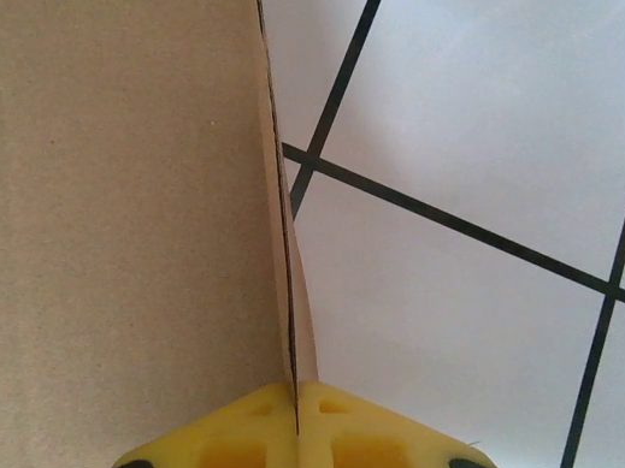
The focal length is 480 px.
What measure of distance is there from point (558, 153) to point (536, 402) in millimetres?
75

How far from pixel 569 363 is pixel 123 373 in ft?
0.411

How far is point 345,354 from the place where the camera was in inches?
5.09

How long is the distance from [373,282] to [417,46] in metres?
0.073

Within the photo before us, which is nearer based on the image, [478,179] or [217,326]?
[217,326]

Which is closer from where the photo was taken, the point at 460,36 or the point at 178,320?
the point at 178,320

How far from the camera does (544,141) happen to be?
0.151 meters

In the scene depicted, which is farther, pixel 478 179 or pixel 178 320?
pixel 478 179

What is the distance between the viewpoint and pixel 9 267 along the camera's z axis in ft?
0.377

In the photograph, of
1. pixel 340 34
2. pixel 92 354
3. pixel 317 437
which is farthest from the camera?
pixel 340 34

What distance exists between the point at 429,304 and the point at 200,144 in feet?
0.255

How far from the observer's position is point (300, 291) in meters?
0.129

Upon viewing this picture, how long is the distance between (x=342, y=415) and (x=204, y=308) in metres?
0.058

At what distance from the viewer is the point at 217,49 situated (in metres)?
0.133

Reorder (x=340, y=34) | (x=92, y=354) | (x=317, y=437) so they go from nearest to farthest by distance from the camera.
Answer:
1. (x=317, y=437)
2. (x=92, y=354)
3. (x=340, y=34)

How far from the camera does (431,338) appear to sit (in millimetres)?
135

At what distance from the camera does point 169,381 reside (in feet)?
0.391

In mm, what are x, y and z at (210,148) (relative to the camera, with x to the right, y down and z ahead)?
(-28, -23, 129)

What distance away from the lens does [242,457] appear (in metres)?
0.071

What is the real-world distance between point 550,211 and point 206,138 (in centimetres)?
10.5

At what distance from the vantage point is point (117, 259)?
120 mm

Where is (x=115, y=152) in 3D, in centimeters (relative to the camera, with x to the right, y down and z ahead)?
(-5.3, -2.2, 12.4)

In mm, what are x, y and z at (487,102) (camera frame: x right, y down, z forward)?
(53, -40, 148)
